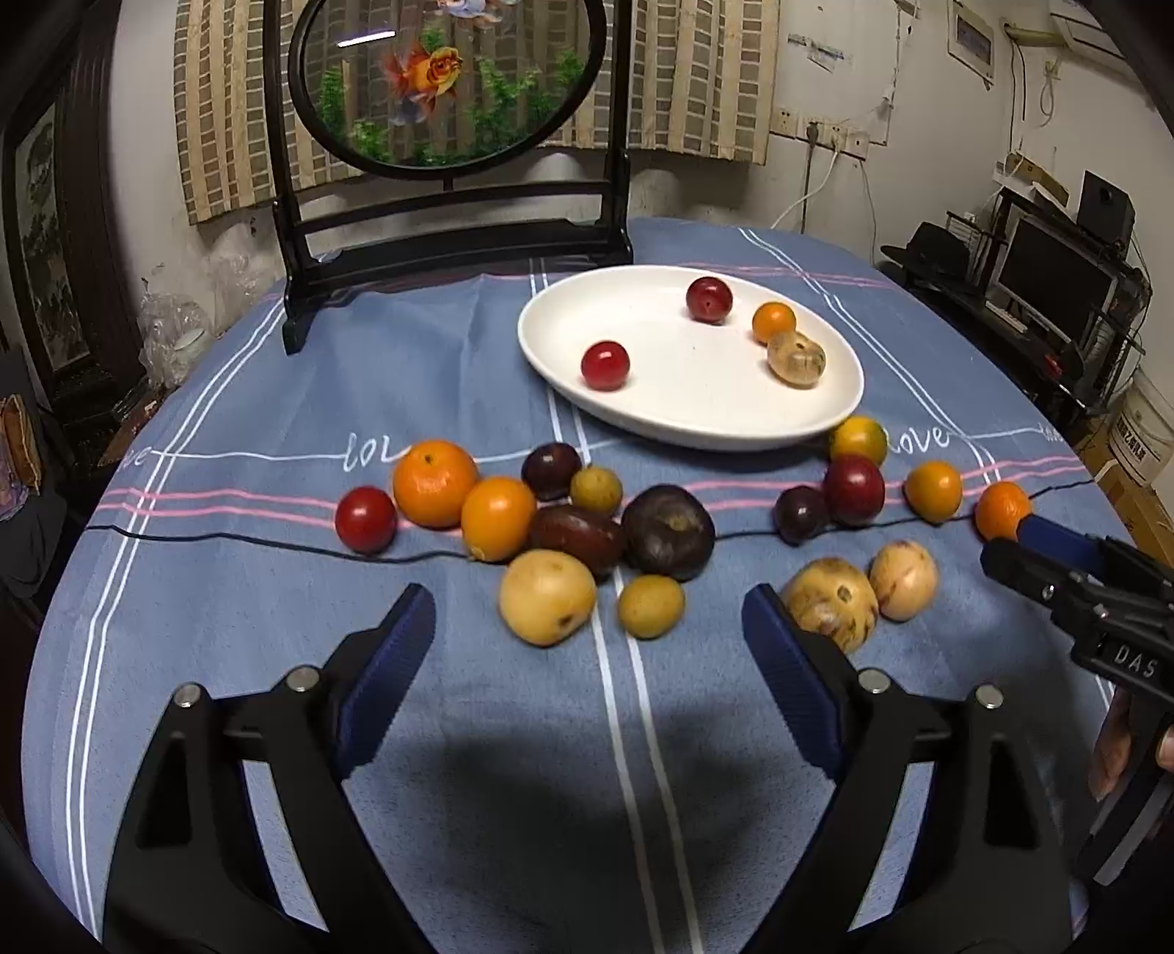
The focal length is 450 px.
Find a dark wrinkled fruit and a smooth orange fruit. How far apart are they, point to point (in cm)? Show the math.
Dark wrinkled fruit: at (548, 472), depth ≈ 22.4 cm
Smooth orange fruit: at (434, 478), depth ≈ 20.5 cm
Offset across the image ≈ 5.3 cm
Depth offset = 22.4 - 20.5 = 1.9 cm
Total distance = √(offset across the image² + depth offset²) = √(5.3² + 1.9²) = 5.6 cm
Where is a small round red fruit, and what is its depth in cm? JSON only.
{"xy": [365, 518], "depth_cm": 19.5}
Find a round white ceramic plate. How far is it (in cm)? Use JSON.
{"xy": [703, 385], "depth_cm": 30.5}
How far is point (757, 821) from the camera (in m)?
0.12
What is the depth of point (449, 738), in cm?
14.4
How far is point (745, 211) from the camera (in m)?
1.01
